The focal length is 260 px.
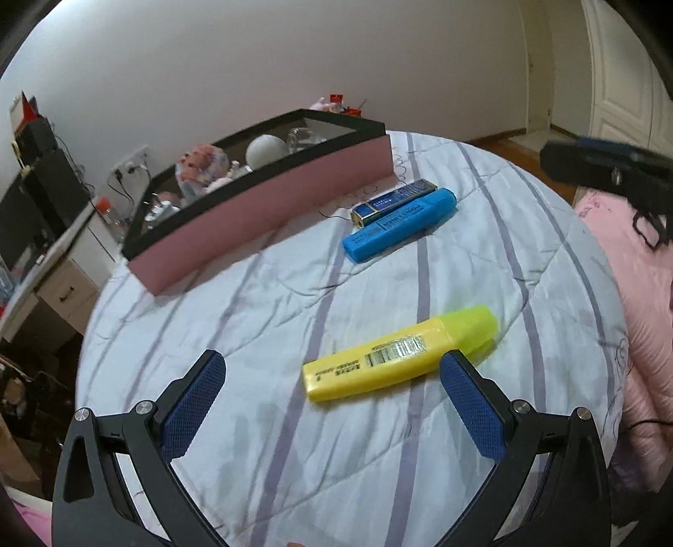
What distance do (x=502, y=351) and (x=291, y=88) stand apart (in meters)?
1.45

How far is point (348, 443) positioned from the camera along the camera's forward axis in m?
0.10

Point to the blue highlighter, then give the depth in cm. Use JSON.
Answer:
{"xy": [399, 225], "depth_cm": 18.1}

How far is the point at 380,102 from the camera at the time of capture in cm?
132.9

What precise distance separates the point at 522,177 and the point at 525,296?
171 millimetres

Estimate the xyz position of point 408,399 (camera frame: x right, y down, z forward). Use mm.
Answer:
(37, 57, 109)

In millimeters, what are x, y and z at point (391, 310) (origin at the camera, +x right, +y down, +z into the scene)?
(35, 19, 147)

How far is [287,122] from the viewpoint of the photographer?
0.38m

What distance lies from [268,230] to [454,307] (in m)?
0.17

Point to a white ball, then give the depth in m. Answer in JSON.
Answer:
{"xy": [266, 152], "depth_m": 0.221}

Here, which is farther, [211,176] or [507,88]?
[507,88]

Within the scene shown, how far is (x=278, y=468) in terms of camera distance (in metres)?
0.10

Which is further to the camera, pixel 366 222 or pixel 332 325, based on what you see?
pixel 366 222

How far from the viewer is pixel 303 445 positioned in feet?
0.34

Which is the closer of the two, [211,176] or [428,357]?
[428,357]

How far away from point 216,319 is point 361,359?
109 mm

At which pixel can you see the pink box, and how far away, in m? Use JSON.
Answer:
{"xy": [269, 202], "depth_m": 0.217}

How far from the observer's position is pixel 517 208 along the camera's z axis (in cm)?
17.8

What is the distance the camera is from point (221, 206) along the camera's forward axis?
0.649ft

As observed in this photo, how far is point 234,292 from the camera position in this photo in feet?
0.60

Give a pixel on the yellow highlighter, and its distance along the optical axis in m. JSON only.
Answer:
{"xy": [399, 356], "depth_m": 0.112}
